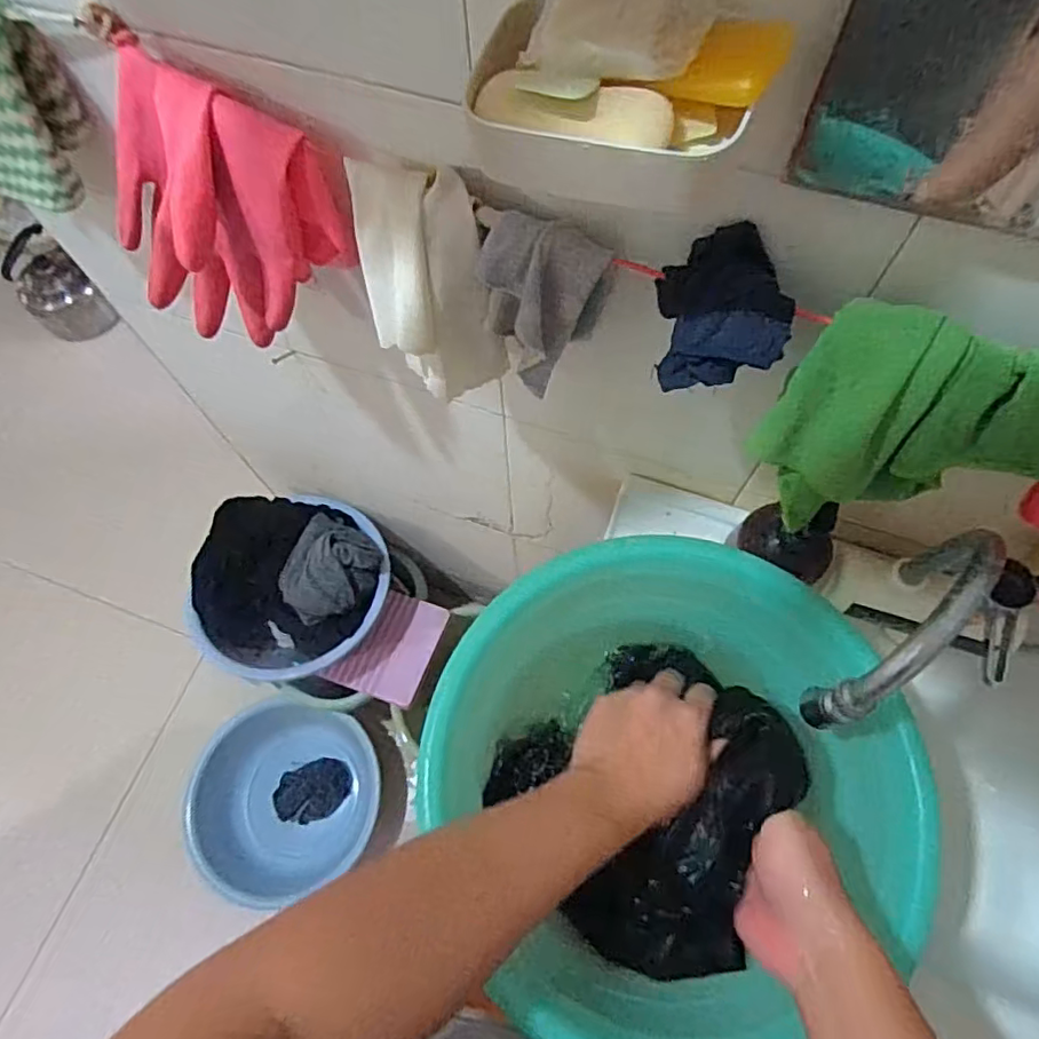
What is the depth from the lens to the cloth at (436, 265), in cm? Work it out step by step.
Opposite edges: (395, 164), (450, 401)
Actual size across the view: about 16.9 cm
Size in pixels = sqrt((450 - 395)^2 + (401 - 164)^2) = 243 px
Focal length: about 650 px
Depth = focal length * actual size / size in pixels = 650 * 16.9 / 243 = 45.2 cm
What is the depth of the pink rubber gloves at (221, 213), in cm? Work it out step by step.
Opposite edges: (121, 43), (265, 347)
Actual size across the view: about 23.8 cm
Size in pixels = sqrt((265 - 121)^2 + (347 - 43)^2) = 336 px
Depth = focal length * actual size / size in pixels = 650 * 23.8 / 336 = 46.0 cm
